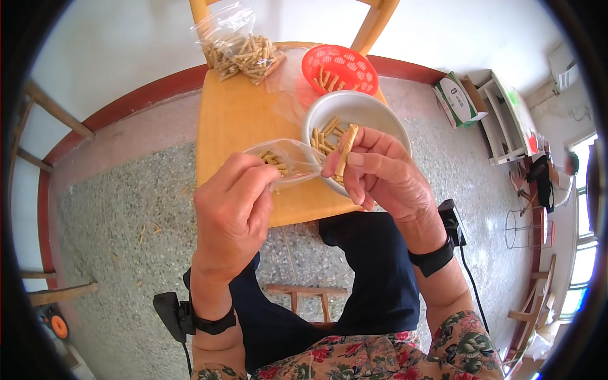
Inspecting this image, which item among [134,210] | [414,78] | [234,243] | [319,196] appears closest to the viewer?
[234,243]

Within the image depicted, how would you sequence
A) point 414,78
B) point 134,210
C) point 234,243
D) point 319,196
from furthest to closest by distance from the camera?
point 414,78 > point 134,210 > point 319,196 > point 234,243

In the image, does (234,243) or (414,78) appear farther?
(414,78)

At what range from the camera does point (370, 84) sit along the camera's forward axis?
35.9cm

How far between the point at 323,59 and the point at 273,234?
588 millimetres

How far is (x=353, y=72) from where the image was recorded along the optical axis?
38.4 centimetres

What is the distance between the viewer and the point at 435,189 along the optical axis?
0.854 metres

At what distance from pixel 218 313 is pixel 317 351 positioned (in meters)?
0.166

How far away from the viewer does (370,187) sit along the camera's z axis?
0.669ft

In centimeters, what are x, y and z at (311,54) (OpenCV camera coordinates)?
(1.1, -27.7, 33.8)

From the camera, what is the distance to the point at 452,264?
0.612ft

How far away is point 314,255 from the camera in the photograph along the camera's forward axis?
709mm

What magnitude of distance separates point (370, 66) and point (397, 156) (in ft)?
1.004

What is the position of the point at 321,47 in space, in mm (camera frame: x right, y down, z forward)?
(33, -299, 337)

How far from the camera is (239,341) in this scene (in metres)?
0.223

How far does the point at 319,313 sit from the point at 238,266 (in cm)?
68.7

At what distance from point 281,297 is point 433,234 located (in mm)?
650

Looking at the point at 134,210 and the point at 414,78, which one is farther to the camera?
the point at 414,78

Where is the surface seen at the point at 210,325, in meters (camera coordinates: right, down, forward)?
(-0.112, 0.162, 0.167)

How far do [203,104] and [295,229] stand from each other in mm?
531

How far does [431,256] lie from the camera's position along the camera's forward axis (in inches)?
7.45

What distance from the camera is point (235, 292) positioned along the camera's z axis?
306 millimetres

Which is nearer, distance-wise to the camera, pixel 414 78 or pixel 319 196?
pixel 319 196
